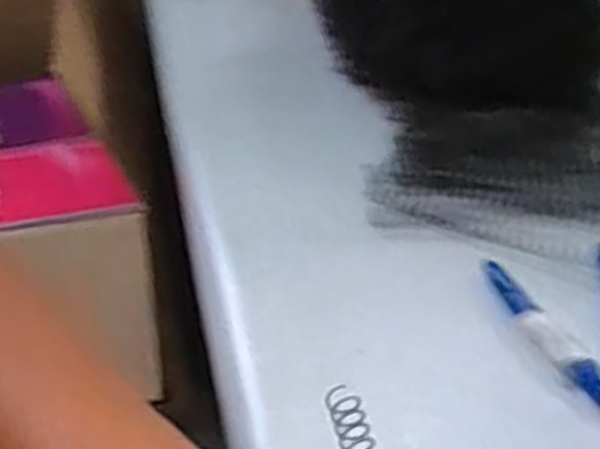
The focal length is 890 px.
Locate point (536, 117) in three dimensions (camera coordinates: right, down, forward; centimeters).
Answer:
(14.7, -6.7, 54.0)

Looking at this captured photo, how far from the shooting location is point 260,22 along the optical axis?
637mm

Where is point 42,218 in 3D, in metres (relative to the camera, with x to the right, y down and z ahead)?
(-0.196, -0.005, 0.710)

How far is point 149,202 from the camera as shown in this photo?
695 mm

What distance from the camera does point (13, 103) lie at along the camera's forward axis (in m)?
0.792

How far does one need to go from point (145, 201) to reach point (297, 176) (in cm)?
19.9

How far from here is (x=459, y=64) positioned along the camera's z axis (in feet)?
1.813

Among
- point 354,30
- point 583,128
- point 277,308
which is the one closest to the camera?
point 277,308

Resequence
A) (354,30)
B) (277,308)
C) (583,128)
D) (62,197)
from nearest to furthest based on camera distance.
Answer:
(277,308)
(583,128)
(354,30)
(62,197)

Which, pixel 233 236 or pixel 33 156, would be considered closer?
pixel 233 236

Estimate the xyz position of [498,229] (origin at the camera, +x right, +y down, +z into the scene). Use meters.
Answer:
(0.112, 0.003, 0.493)

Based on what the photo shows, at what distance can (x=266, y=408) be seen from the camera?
1.446 ft

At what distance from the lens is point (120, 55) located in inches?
30.15

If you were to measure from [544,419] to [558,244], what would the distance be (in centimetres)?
10.8

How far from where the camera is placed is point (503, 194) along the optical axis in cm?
51.1

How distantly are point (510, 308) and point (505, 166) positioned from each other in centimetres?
10.5

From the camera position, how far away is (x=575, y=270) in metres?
0.464

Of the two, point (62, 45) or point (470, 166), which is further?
point (62, 45)

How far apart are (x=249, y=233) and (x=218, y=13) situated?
0.217 metres

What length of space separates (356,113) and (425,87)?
47 millimetres

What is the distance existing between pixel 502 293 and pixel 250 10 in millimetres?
305

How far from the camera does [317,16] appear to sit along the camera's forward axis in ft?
2.021

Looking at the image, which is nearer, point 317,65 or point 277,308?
point 277,308
